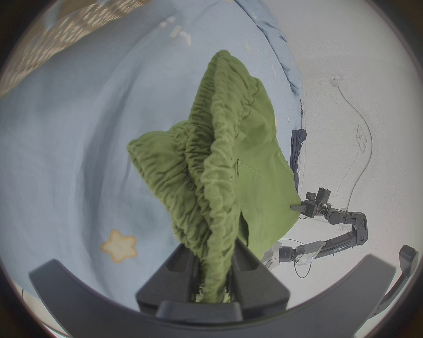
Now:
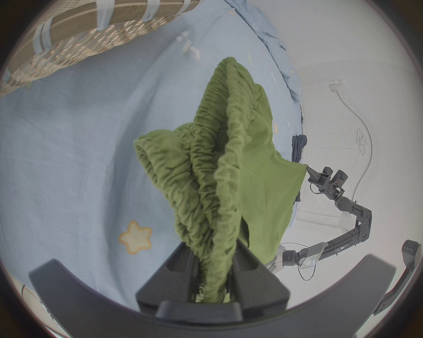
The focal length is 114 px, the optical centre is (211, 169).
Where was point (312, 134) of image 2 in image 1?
[312, 129]
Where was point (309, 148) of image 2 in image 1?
[308, 143]
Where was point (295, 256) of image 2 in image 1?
[292, 252]
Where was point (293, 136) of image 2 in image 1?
[293, 131]
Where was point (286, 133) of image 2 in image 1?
[286, 128]
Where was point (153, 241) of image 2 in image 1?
[138, 249]
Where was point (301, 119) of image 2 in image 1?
[301, 113]
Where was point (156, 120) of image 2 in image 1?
[133, 117]
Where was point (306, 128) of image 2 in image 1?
[305, 123]
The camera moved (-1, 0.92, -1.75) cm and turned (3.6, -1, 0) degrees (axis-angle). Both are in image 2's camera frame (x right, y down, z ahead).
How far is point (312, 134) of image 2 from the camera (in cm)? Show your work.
Same point in image 1: (312, 129)
Lens distortion: too large to triangulate
Estimated depth ≈ 79.2 cm
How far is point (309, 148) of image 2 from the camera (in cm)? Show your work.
Same point in image 1: (308, 143)
Lens distortion: too large to triangulate
Estimated depth ≈ 79.6 cm
